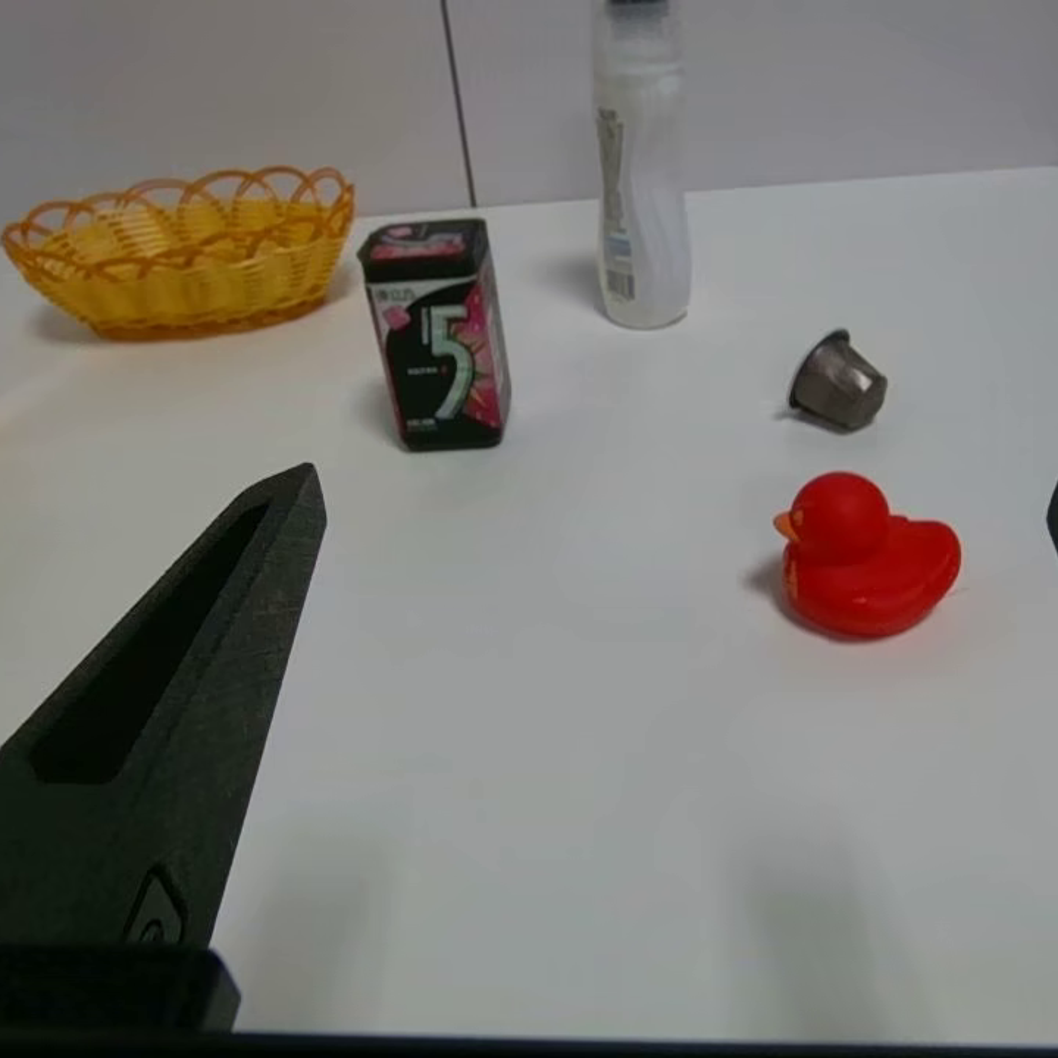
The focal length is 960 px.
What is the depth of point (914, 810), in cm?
23.7
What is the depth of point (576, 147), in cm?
60.9
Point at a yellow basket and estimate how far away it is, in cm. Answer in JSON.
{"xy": [172, 259], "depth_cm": 49.3}
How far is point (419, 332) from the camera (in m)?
0.355
